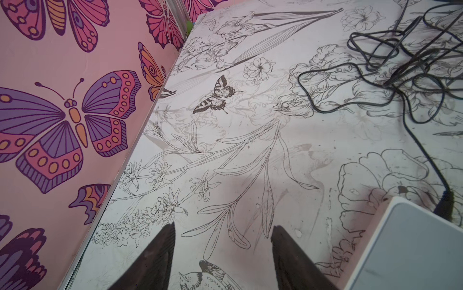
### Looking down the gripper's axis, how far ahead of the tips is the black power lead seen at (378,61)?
17.4 centimeters forward.

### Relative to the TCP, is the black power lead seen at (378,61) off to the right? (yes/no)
yes

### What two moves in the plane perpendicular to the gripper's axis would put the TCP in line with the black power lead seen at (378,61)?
21.1 centimeters right, 8.0 centimeters up.

